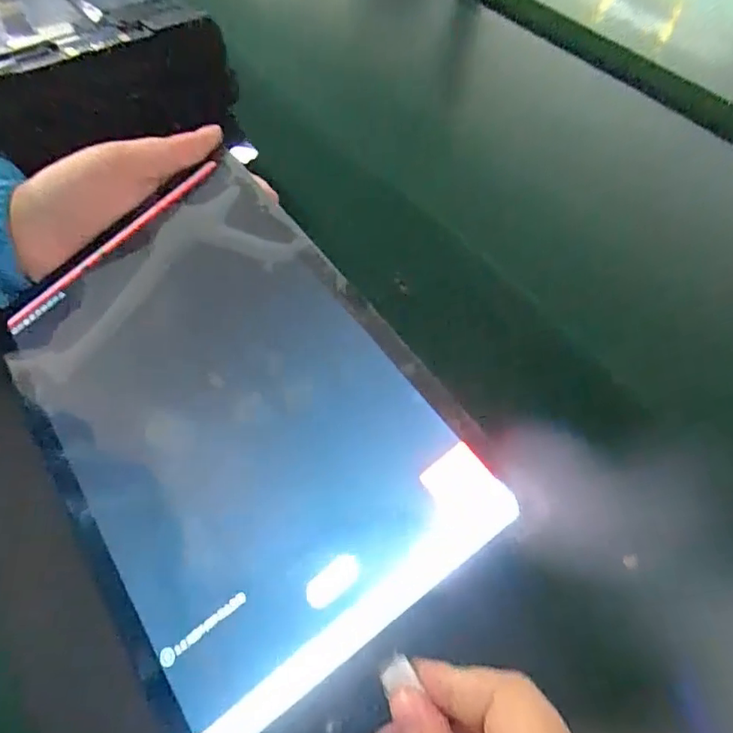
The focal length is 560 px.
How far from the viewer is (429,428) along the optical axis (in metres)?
0.213

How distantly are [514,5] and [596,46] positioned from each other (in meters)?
0.177

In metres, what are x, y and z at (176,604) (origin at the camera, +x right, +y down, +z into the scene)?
(-0.072, 0.089, 0.210)

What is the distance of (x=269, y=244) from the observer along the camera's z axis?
25.9 cm

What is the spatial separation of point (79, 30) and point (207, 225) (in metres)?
0.161

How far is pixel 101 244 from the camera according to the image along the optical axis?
282mm

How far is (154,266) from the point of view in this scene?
0.272 meters

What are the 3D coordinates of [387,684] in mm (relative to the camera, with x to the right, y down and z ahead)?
(7, 105, 187)

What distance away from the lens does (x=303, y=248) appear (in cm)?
25.2

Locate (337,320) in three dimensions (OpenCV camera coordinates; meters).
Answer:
(-0.013, -0.020, 0.236)

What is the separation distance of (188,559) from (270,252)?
0.136 meters

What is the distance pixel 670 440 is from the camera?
3.137 feet

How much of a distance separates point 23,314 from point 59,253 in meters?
0.036

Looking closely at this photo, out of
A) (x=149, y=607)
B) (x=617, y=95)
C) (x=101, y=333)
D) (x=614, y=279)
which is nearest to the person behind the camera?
(x=149, y=607)

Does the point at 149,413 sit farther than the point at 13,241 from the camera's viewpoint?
No

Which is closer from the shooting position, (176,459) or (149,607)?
(149,607)

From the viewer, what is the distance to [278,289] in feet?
0.822

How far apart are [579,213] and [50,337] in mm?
752

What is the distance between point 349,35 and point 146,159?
3.595 feet

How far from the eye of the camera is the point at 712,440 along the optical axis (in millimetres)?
936

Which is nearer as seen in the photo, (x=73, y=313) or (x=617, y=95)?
(x=73, y=313)

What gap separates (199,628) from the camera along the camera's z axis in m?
0.205

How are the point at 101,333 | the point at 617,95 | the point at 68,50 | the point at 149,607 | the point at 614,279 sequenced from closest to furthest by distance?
the point at 149,607 → the point at 101,333 → the point at 68,50 → the point at 617,95 → the point at 614,279
